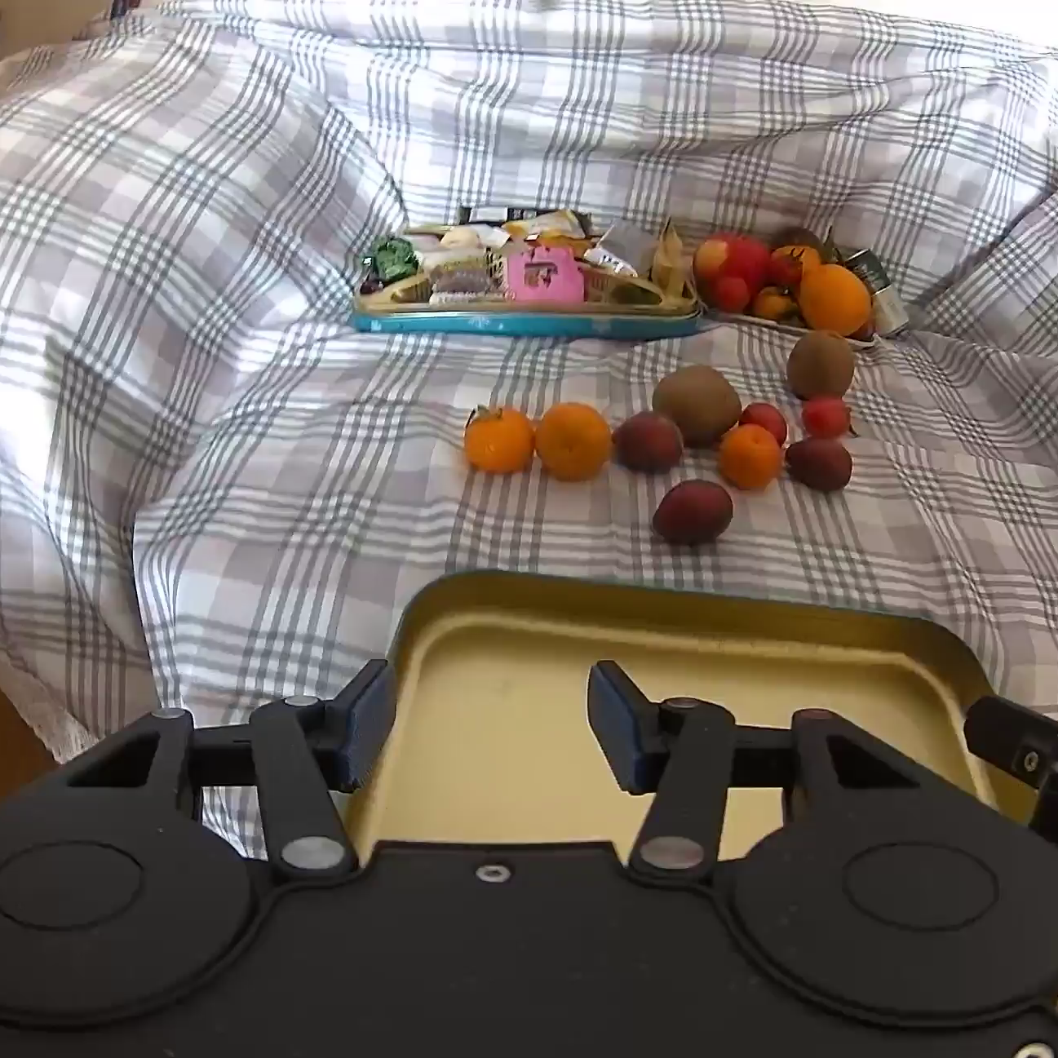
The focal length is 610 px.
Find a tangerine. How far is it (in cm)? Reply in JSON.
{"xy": [573, 436], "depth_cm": 34.5}
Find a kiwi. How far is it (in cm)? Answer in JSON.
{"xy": [822, 362], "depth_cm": 39.9}
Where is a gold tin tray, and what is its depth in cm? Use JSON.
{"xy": [491, 753], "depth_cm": 25.4}
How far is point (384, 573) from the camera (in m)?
0.314
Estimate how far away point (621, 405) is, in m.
0.419
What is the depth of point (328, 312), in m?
0.510
